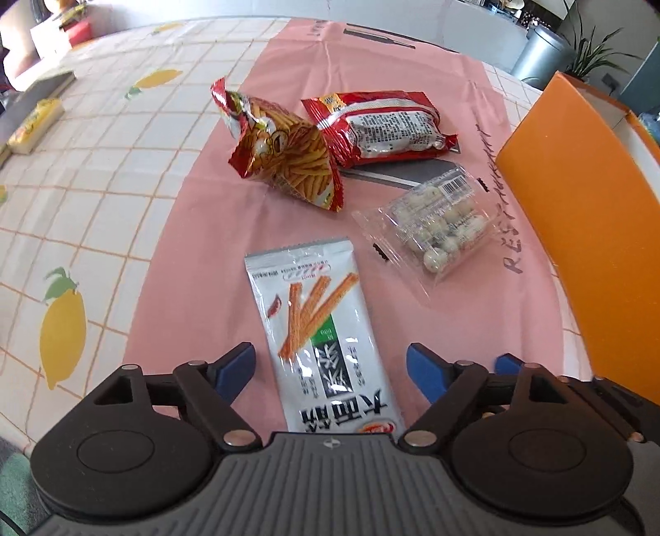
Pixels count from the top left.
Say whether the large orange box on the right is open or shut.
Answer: Open
How far is the red-white packet @ (x=384, y=128) from me, looking through this camera in inches? Answer in a sentence.
Answer: I'd estimate 8.2 inches.
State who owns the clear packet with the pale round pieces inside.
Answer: I can't tell from the photo who owns that packet.
How far from the camera would you say the red chip bag @ (x=285, y=153) is in inches? Tell me briefly.
Answer: 6.3 inches, roughly.
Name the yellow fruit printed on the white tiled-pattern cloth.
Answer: A lemon
Depth to the lemon-print tablecloth @ (x=83, y=198), please. Report lengths in inches. Answer in a sentence.
Answer: It's 7.1 inches away.
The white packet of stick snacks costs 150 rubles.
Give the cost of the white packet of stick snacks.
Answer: The white packet of stick snacks costs 150 rubles.
